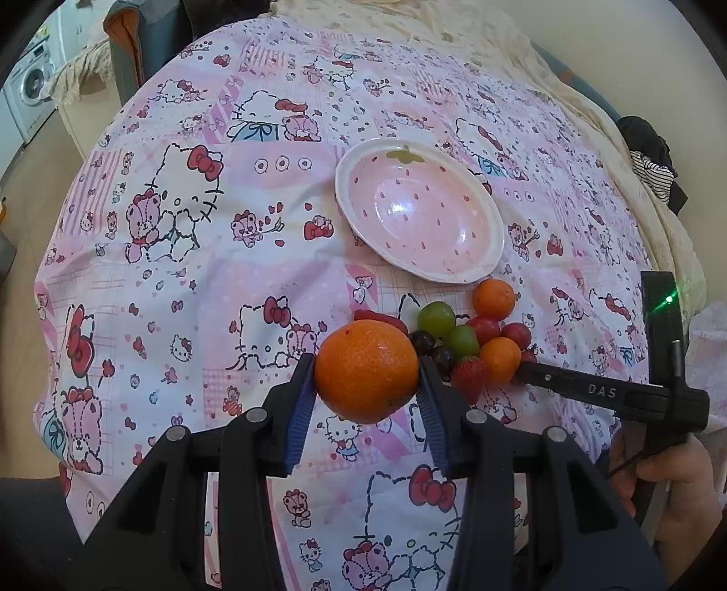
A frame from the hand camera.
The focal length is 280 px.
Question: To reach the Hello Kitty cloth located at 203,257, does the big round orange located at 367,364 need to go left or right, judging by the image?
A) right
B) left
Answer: B)

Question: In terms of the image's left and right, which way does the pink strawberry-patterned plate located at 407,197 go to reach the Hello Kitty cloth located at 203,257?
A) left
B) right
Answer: A)

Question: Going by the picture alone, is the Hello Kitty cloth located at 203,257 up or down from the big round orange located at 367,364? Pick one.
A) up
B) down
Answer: A)

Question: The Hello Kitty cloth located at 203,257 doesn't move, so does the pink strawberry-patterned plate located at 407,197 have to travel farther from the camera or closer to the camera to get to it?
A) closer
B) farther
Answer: A)

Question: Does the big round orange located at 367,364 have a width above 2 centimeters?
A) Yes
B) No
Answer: A)

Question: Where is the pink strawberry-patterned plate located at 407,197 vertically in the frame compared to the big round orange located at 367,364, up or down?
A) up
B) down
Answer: A)

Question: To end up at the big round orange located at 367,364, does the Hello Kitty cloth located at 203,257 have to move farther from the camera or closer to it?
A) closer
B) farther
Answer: A)

